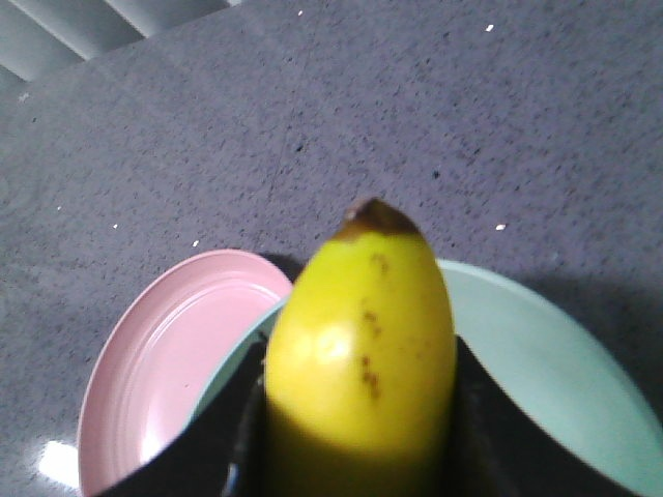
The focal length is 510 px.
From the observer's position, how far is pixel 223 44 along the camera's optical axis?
21.87 inches

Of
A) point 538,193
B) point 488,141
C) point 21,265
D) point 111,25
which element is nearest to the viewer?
point 538,193

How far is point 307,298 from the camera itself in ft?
0.293

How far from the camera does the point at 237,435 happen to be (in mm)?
75

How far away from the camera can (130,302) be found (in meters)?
0.445

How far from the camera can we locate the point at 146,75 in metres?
0.620

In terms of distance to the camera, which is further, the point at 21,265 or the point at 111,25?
the point at 111,25

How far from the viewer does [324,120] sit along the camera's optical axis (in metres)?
0.416

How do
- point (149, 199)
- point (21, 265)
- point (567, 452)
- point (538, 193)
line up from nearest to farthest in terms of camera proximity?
point (567, 452) → point (538, 193) → point (149, 199) → point (21, 265)

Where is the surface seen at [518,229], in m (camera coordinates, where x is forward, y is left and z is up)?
(0.291, -0.105, 0.005)

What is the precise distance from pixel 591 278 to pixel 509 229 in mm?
52

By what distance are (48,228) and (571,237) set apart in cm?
54.7

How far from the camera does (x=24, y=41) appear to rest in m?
0.744

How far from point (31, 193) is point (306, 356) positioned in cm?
67.9

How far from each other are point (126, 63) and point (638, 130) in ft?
1.976

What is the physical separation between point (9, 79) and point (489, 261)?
83.7 centimetres

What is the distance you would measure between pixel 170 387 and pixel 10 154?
0.551 m

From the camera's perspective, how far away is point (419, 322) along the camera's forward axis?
0.084m

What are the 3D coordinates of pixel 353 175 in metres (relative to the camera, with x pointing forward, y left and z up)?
(0.373, -0.013, 0.046)

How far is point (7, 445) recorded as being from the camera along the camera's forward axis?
44.8 centimetres

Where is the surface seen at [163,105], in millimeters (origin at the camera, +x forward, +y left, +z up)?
(567, 191, 147)

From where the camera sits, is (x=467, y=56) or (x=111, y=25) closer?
(x=467, y=56)

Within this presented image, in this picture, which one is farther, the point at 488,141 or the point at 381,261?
the point at 488,141
